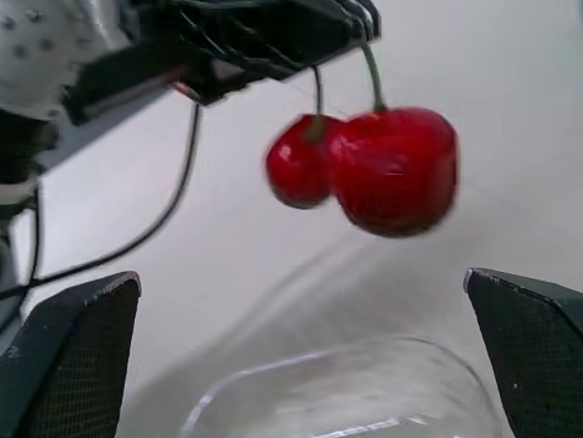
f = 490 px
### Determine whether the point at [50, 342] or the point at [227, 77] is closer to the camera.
I'd say the point at [50, 342].

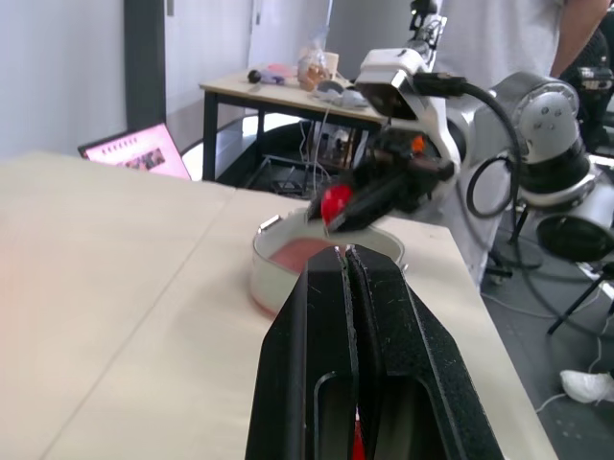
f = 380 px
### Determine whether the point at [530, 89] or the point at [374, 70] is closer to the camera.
I'd say the point at [374, 70].

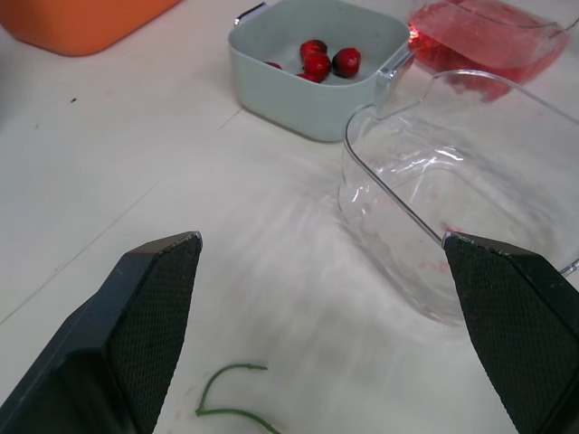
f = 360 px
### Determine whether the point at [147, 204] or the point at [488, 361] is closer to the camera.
I'd say the point at [488, 361].

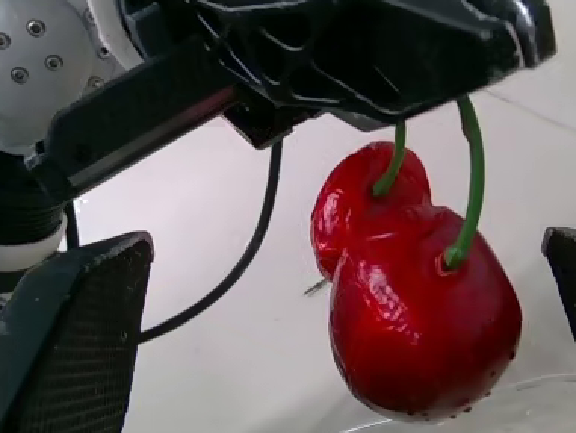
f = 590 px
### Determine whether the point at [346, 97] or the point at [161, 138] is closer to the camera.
I'd say the point at [346, 97].

